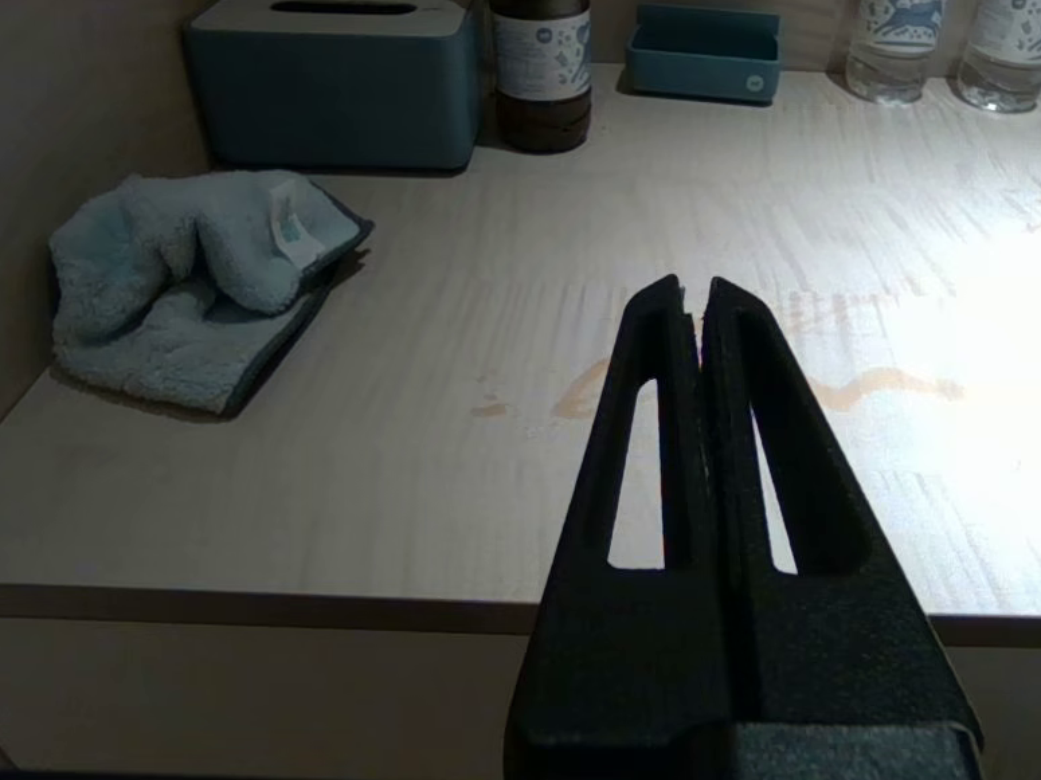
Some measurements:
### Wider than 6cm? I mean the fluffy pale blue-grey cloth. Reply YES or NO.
YES

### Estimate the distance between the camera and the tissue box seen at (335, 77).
50.3cm

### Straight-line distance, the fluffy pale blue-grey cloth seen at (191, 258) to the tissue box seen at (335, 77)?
15.7cm

